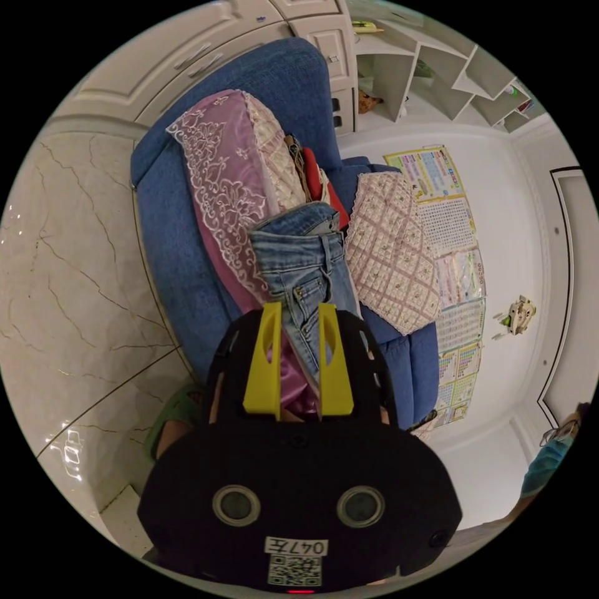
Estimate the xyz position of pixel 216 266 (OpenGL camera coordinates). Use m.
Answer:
(-0.135, 0.061, -0.251)

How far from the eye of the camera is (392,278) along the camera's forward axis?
31.40 inches

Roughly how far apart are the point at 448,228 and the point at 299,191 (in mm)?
1324

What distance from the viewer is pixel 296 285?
9.60 inches

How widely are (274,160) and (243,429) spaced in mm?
365

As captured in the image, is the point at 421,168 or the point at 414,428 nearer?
the point at 421,168

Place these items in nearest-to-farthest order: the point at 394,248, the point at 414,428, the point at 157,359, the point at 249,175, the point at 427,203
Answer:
the point at 249,175 → the point at 157,359 → the point at 394,248 → the point at 427,203 → the point at 414,428

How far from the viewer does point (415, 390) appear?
1.034 meters

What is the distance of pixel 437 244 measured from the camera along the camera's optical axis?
3.422 feet

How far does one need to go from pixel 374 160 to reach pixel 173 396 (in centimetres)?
175.4

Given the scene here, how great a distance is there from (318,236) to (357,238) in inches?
21.79

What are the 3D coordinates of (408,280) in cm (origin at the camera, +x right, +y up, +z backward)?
(54.2, 12.7, -80.7)

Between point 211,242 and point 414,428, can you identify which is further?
point 414,428

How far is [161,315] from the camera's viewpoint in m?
0.459

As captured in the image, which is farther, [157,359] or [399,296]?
[399,296]

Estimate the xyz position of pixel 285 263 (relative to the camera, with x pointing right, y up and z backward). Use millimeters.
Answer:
(-23, 56, -232)

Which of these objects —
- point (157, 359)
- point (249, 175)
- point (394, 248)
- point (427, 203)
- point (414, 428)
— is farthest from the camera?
point (414, 428)

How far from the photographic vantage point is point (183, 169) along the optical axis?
260mm

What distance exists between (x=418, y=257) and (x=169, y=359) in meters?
1.174

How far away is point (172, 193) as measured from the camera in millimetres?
290

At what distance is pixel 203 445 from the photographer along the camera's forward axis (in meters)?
0.042

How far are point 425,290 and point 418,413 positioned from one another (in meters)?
1.051

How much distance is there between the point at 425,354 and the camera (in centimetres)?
97.7
